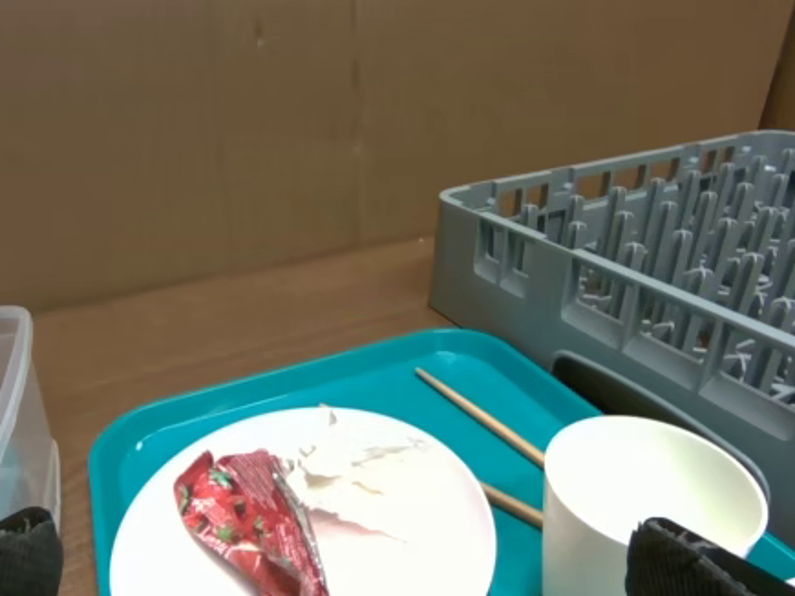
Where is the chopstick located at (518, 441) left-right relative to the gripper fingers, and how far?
The left/right gap between the gripper fingers and the chopstick located at (518, 441) measures 10.7 centimetres right.
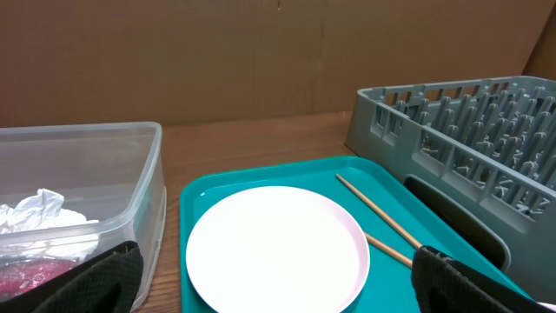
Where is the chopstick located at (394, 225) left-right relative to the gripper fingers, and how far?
The left/right gap between the gripper fingers and the chopstick located at (394, 225) measures 14.3 centimetres right.
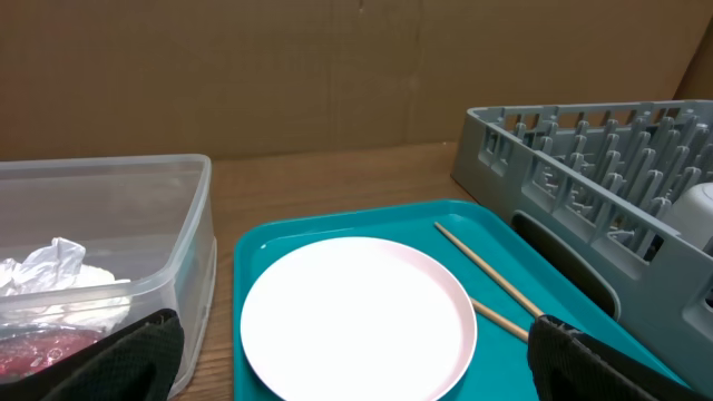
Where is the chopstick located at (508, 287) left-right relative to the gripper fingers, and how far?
The left/right gap between the gripper fingers and the chopstick located at (508, 287) measures 14.4 centimetres right.
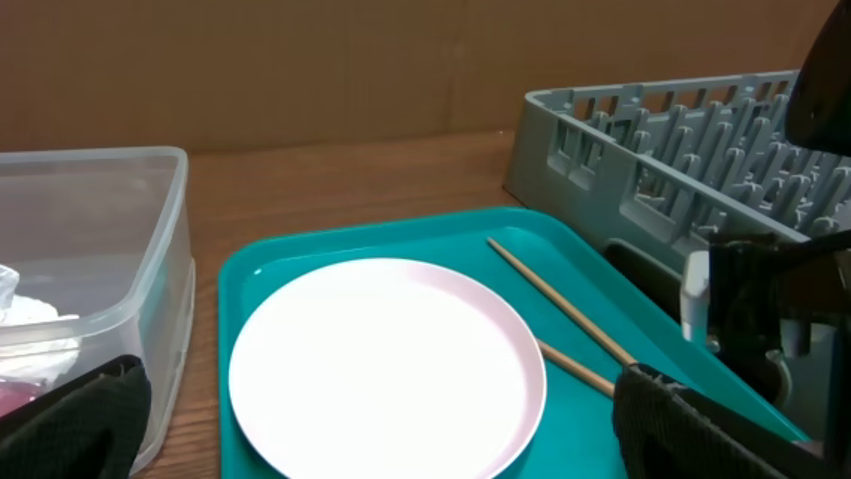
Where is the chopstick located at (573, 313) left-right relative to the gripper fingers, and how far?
The left/right gap between the gripper fingers and the chopstick located at (573, 313) measures 13.9 centimetres right.
